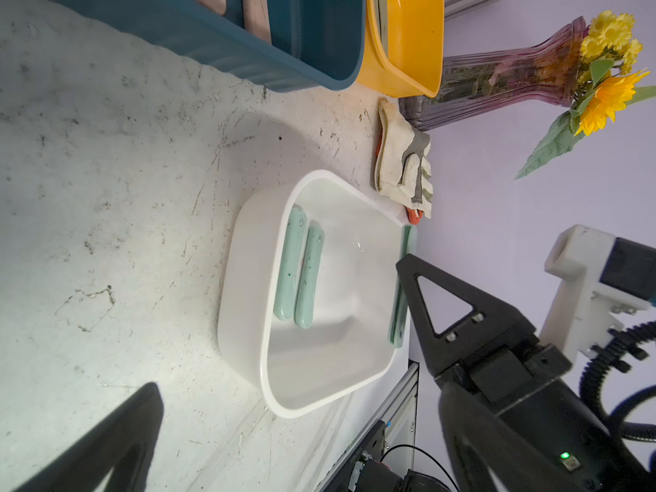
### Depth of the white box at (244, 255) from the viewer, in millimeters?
About 187 millimeters.

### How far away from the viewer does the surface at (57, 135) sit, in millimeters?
About 121 millimeters.

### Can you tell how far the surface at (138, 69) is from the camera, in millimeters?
I'd say 148 millimeters.

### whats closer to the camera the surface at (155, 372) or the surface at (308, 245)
The surface at (155, 372) is in front.

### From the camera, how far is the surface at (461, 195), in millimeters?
615 millimeters, roughly.

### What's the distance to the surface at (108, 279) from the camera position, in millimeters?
Approximately 143 millimeters.

